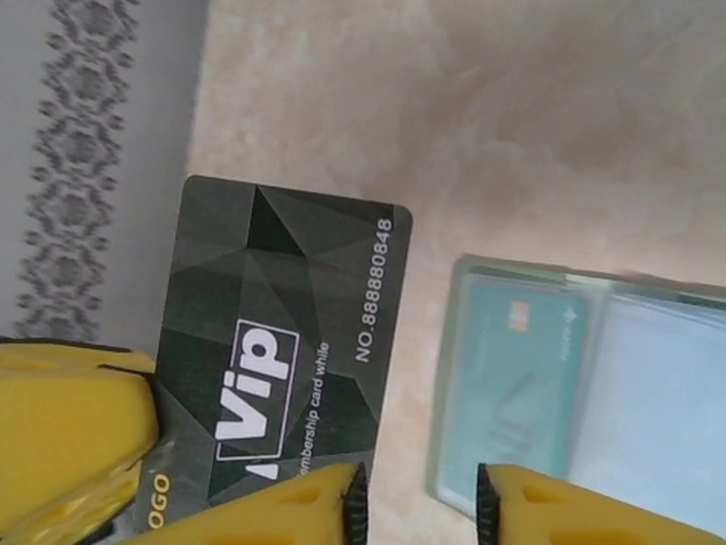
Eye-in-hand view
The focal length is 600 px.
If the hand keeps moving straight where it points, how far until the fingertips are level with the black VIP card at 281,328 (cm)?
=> 3.3 cm
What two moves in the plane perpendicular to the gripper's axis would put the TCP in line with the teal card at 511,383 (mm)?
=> Right: 35 mm, then down: 66 mm
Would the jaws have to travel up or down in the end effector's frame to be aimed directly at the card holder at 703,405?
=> Down
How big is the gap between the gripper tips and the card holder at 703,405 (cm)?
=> 11.3 cm
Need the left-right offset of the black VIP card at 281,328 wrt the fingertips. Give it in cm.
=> Left: 2.8 cm
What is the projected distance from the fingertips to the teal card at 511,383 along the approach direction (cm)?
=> 11.6 cm
